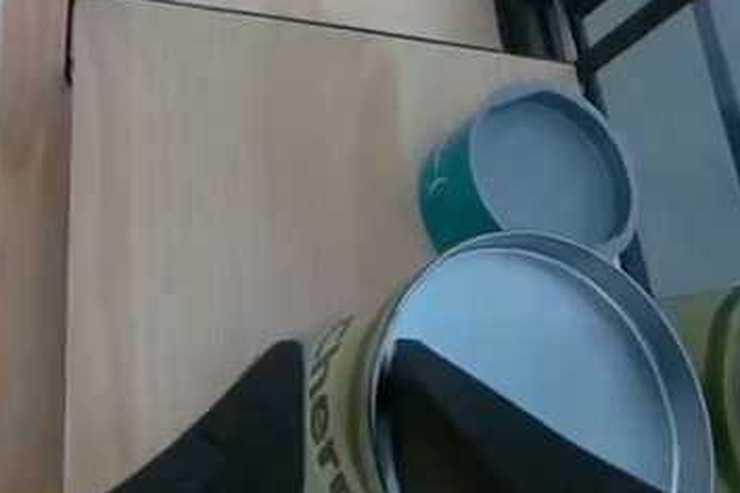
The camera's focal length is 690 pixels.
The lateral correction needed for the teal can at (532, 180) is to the right.
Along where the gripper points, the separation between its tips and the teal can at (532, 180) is 11.8 centimetres.
